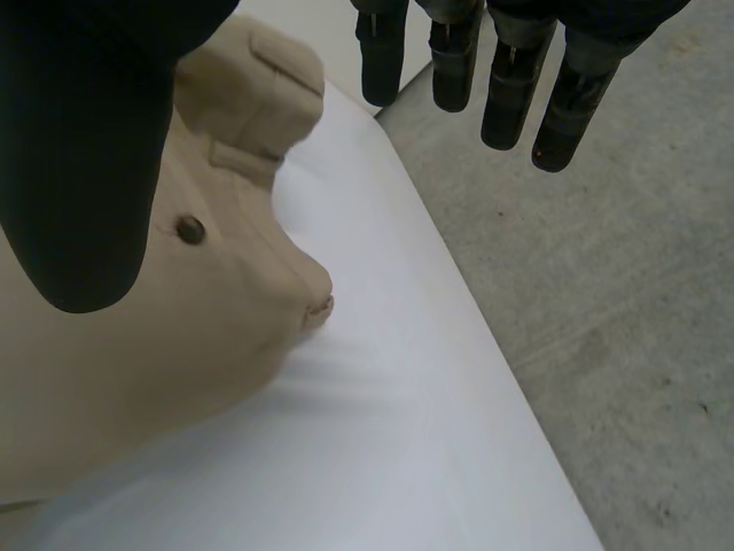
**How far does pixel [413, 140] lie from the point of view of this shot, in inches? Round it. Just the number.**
33

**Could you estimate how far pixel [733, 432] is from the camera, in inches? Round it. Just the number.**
18

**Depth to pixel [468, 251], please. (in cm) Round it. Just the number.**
71

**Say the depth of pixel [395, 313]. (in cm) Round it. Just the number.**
45

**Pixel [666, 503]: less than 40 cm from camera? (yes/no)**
No.

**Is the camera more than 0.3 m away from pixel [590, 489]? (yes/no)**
Yes.

